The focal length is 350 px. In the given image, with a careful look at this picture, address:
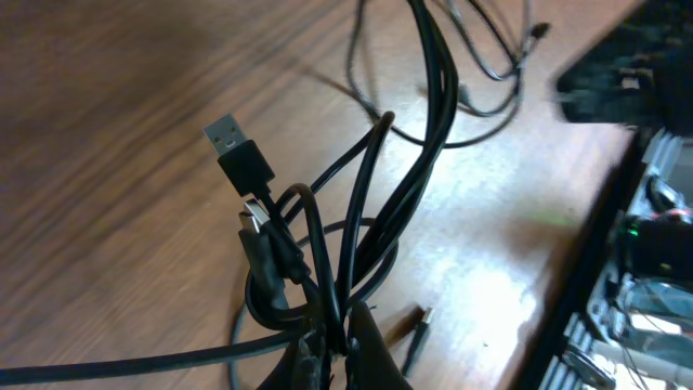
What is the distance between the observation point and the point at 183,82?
17.0 cm

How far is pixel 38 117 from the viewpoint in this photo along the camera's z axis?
0.143 metres

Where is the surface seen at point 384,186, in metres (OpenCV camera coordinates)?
(0.025, -0.006, 0.234)

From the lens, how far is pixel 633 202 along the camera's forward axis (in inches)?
14.44

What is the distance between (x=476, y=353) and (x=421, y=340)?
7.1 cm

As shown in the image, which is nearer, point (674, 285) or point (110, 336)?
point (110, 336)

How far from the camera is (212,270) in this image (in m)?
0.180

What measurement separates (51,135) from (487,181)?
0.279 m

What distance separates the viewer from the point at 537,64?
32.0 cm

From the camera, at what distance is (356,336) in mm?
72

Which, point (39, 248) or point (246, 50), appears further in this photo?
point (246, 50)

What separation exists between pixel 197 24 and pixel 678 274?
440 millimetres

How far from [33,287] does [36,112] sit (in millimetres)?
72

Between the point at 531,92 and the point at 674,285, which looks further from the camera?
the point at 674,285

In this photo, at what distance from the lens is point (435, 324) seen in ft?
0.864

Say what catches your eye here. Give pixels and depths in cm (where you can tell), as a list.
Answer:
- cables [374, 206]
- USB plug [233, 143]: 12.7 cm
- small loose plug [419, 334]: 25.2 cm

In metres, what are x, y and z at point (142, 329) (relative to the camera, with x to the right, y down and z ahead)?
(-0.097, 0.063, 0.164)

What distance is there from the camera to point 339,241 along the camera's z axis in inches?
8.56
